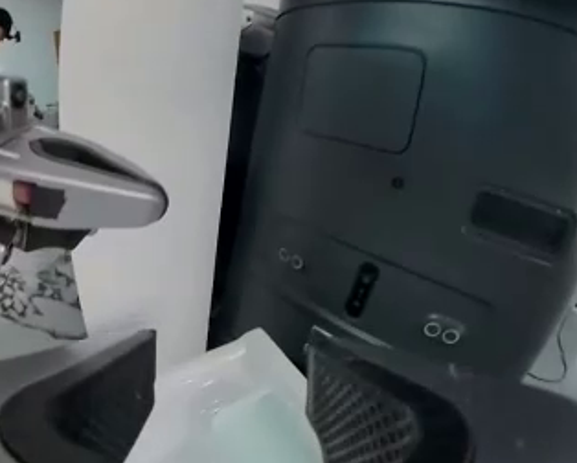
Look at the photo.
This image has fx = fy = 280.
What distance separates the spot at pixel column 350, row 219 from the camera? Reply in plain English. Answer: The spot at pixel column 350, row 219 appears at a camera distance of 37.2 cm.
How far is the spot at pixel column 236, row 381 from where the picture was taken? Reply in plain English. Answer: The z-distance from the camera to the spot at pixel column 236, row 381 is 27.9 cm.
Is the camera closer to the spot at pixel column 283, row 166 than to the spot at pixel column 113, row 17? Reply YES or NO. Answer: NO
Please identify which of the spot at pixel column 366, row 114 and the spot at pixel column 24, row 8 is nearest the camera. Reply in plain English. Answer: For the spot at pixel column 366, row 114 versus the spot at pixel column 24, row 8, closer to the camera is the spot at pixel column 366, row 114.
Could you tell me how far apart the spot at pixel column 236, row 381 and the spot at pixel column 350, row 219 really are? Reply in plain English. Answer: Between the spot at pixel column 236, row 381 and the spot at pixel column 350, row 219, the distance is 24.0 cm.
